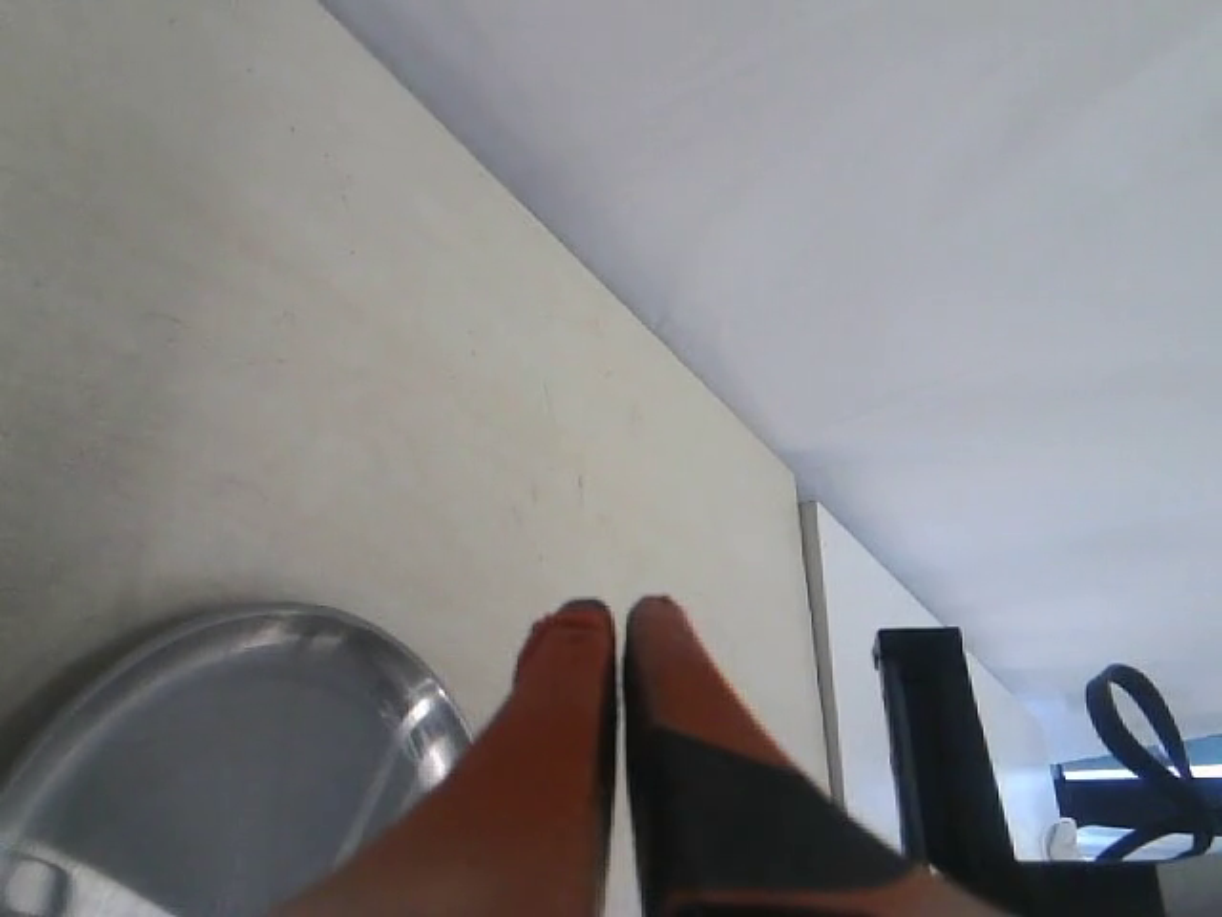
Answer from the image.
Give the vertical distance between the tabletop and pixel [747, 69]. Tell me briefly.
Its height is 7.0 inches.
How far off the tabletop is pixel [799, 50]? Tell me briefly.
It's 8.4 inches up.
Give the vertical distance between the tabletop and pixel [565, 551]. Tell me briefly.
It's 0.0 inches up.
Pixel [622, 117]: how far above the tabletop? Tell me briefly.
It's 3.4 inches up.
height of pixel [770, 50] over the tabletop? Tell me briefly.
It's 7.8 inches up.
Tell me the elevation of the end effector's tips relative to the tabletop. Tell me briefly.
I'd estimate 9.9 inches.
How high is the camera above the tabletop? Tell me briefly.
The camera is at 12.2 inches.
